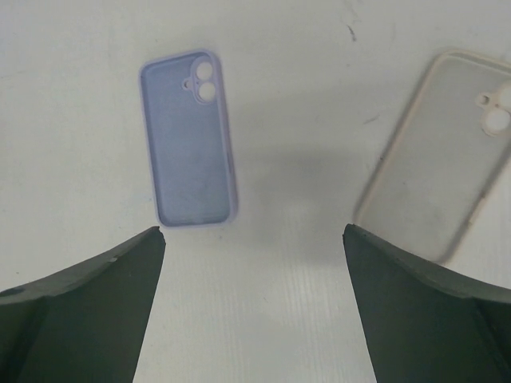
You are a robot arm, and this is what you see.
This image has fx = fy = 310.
<question>Let me check the distance from the lavender case seen at (x=185, y=111) to the beige case seen at (x=448, y=153). Report lengths in centimetres. No need to be exact. Number only.</question>
<answer>22</answer>
<question>Identify whichever of the beige case seen at (x=448, y=153) and the lavender case seen at (x=185, y=111) lies farther from the camera.</question>
<answer>lavender case</answer>
<question>If you measured the lavender case seen at (x=185, y=111) with a tape, what would you get along its longest side in centimetres? No need to be exact. Number only.</question>
<answer>15</answer>
